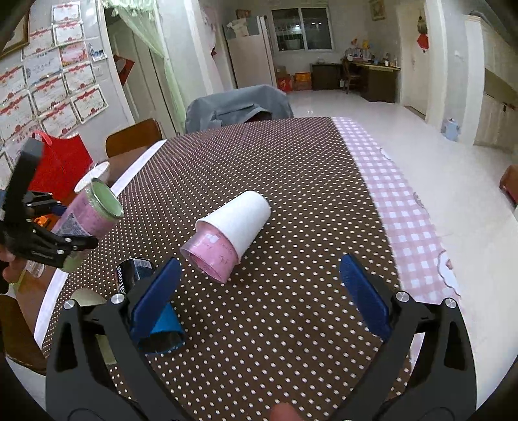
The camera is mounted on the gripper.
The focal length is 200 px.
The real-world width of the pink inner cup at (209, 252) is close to 6 centimeters.
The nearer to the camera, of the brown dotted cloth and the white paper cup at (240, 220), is the brown dotted cloth.
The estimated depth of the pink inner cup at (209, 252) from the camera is 21 centimeters.
